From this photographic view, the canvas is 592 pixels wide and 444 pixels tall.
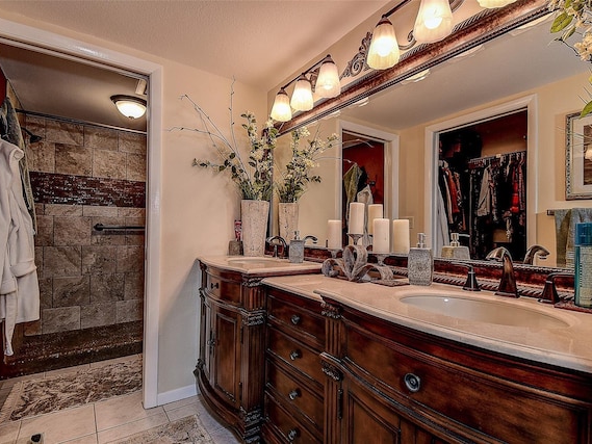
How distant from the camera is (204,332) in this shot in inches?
85.7

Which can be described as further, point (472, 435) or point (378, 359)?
point (378, 359)

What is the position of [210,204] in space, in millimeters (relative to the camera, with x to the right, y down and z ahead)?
(-657, -136, 2483)

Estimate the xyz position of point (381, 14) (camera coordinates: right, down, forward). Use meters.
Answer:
(0.46, -1.12, 1.69)

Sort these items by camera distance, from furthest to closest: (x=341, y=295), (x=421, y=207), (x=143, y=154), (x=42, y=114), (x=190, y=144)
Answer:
(x=143, y=154)
(x=42, y=114)
(x=190, y=144)
(x=421, y=207)
(x=341, y=295)

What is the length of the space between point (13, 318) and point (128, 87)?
1.88 metres

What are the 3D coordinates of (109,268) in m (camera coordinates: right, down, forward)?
(-2.11, 0.53, 3.70)

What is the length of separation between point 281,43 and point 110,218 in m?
2.84

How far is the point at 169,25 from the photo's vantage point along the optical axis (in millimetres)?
1921

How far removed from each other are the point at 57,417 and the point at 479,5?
3.21m

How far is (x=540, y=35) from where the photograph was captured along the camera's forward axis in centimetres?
108

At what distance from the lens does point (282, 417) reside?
149 cm

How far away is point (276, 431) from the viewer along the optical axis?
5.02 ft

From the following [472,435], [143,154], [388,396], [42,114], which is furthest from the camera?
[143,154]

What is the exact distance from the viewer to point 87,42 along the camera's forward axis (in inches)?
81.1

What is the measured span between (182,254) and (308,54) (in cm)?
168

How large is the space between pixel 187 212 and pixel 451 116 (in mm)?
1837

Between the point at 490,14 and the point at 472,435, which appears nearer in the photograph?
the point at 472,435

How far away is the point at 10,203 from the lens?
205 cm

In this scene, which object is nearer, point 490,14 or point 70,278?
point 490,14

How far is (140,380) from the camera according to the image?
2579 mm

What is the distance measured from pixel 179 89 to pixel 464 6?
188 cm

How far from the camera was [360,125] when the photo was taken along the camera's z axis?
1.83 metres
